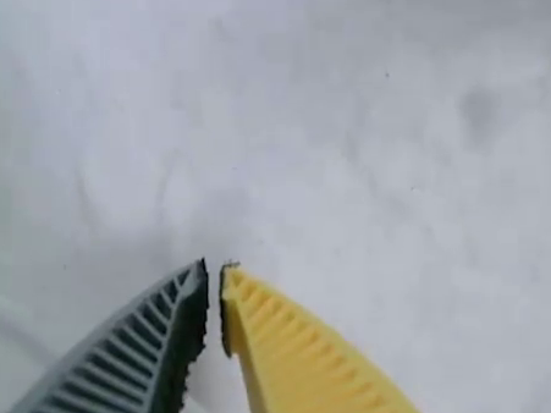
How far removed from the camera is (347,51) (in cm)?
15.0

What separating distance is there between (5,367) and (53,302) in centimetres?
2.2

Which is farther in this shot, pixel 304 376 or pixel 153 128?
pixel 153 128

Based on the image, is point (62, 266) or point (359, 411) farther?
point (62, 266)

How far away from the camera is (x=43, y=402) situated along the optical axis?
85mm

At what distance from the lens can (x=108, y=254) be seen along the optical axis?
0.492ft

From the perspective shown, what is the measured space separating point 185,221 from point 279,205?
0.026 m

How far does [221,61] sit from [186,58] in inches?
0.41

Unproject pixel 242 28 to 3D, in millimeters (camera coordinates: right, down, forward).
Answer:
(-9, -50, 154)

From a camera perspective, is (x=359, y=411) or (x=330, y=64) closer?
(x=359, y=411)

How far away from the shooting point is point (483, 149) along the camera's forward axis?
0.143m

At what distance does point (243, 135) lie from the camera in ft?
0.492

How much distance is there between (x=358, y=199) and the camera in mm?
144

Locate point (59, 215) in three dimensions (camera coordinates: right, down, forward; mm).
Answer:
(-61, 3, 153)

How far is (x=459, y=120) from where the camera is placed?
0.473ft

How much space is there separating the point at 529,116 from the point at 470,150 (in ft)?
0.055

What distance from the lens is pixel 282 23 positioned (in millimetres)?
153

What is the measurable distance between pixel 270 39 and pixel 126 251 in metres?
0.071

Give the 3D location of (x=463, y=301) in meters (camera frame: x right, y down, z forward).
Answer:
(0.046, 0.023, 0.138)

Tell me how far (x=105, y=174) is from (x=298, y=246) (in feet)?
0.190

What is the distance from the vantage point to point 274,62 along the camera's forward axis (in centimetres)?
15.2
